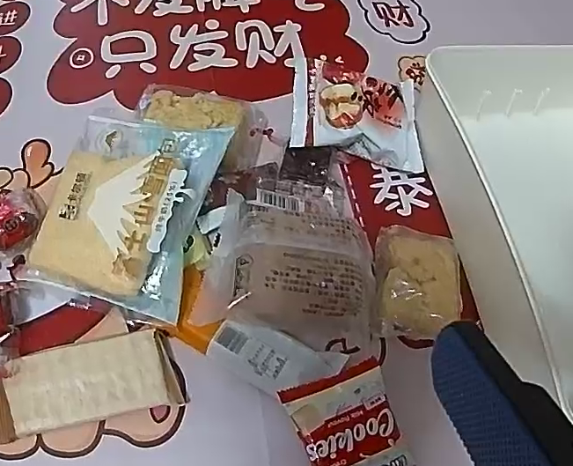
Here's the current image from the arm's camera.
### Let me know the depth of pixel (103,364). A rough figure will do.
About 0.33 metres.

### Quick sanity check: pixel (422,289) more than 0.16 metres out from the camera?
Yes.

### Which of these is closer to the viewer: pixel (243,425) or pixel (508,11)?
The closer one is pixel (243,425).

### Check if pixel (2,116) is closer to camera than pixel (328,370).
No.

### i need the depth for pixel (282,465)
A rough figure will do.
I'd estimate 0.33 metres.

